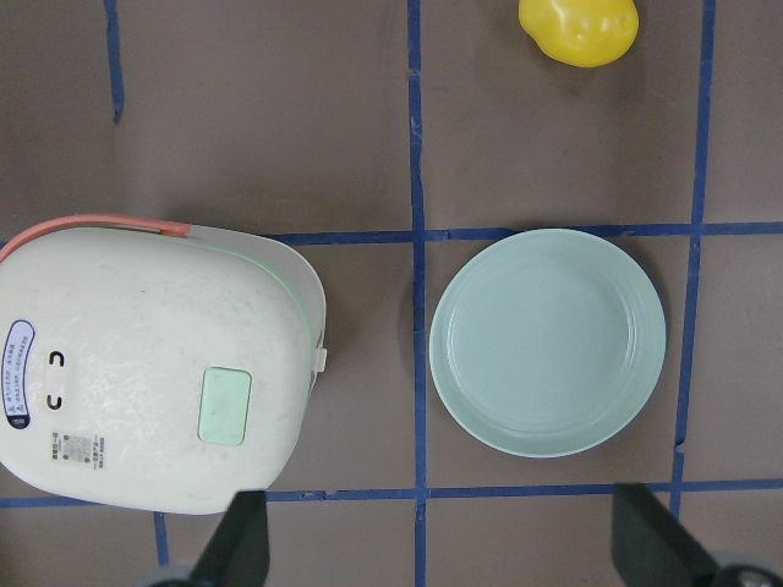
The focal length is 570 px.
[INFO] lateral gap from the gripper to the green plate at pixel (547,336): right: 4.7 inches
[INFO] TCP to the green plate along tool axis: 13.1 inches
